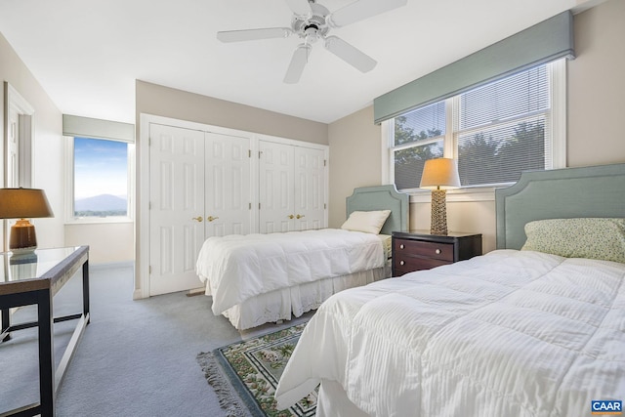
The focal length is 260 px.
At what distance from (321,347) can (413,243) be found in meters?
1.88

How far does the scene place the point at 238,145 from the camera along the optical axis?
3.85m

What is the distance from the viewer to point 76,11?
2074 millimetres

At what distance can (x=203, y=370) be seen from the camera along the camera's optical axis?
1.71 metres

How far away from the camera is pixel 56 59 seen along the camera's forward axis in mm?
2758

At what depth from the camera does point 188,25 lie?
7.32 ft

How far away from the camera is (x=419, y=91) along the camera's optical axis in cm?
314

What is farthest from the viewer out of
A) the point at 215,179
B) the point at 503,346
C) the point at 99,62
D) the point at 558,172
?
the point at 215,179

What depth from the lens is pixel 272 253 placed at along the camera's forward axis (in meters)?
2.38

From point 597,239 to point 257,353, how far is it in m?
2.40

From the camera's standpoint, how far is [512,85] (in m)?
2.53

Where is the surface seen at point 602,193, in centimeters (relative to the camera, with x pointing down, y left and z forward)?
(-11, -208, 190)

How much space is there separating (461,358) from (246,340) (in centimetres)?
180

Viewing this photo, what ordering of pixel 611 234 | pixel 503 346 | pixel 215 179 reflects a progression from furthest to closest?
1. pixel 215 179
2. pixel 611 234
3. pixel 503 346

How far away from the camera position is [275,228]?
4199mm

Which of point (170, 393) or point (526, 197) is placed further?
point (526, 197)

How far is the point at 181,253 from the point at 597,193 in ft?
13.4

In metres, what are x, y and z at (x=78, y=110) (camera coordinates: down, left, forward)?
(-1.57, 3.77, 4.25)

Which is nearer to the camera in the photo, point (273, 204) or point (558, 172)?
point (558, 172)

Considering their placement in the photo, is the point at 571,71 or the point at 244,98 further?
the point at 244,98

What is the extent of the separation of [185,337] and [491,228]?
3.00 metres

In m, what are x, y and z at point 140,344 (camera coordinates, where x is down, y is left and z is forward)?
(1.06, 1.35, 2.07)

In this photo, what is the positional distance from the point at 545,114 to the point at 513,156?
1.33 ft
